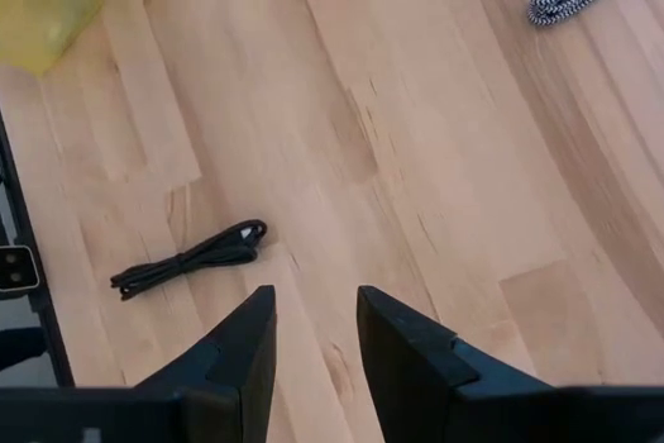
- For alignment with the yellow bin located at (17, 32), what lateral step should the arm take in cm?
- Left by 24.9 cm
- By how much should the gripper move forward to bring its tips level with the yellow bin in cm?
- 30.7 cm
